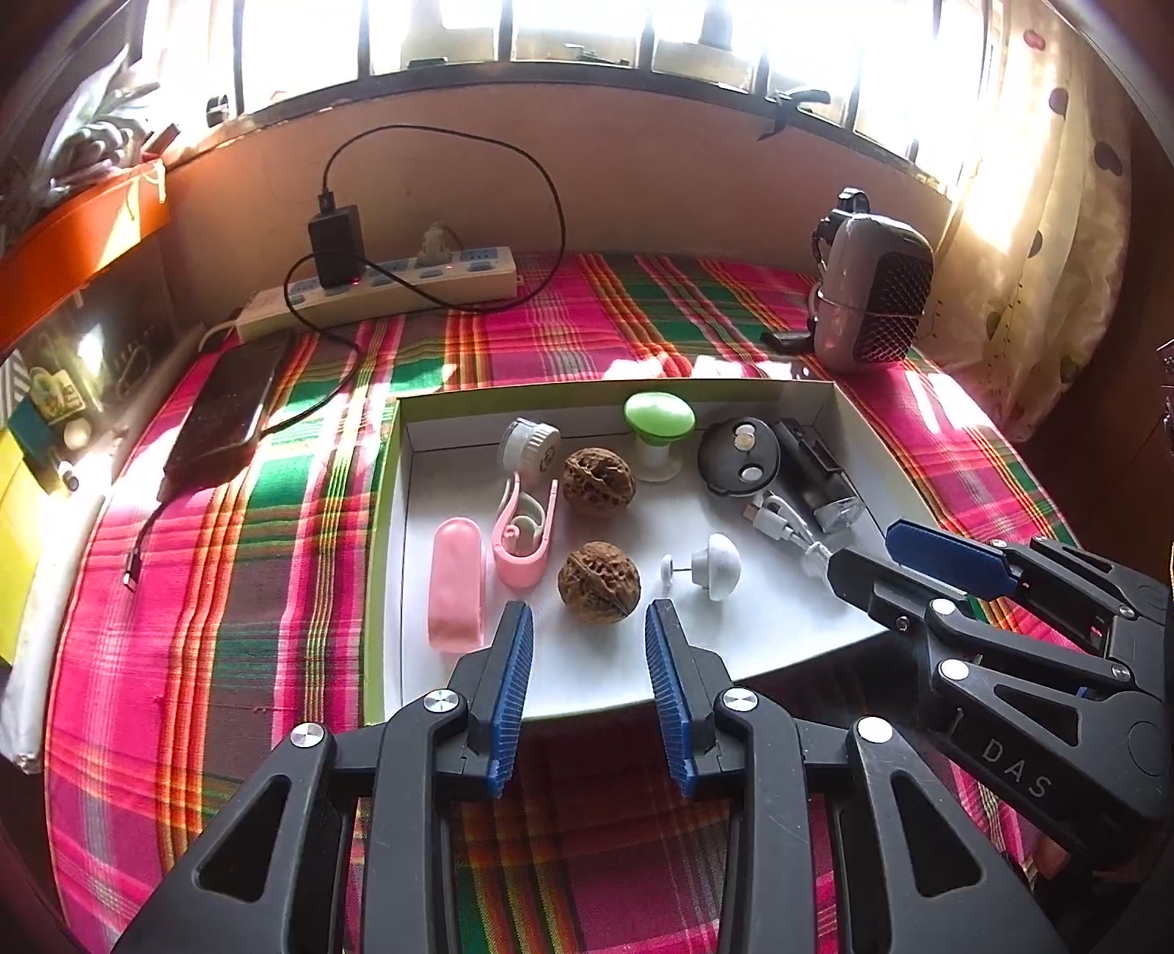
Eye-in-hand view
Question: Determine whether the walnut at (596, 577) is narrower than 1.5 centimetres. Reply YES or NO.
Answer: NO.

Question: Quick one: the walnut at (596, 577) or the power strip, which is farther out from the camera?
Answer: The power strip.

Question: At what distance from the camera does the plaid cloth appear, in cm?
Answer: 16.1 centimetres.

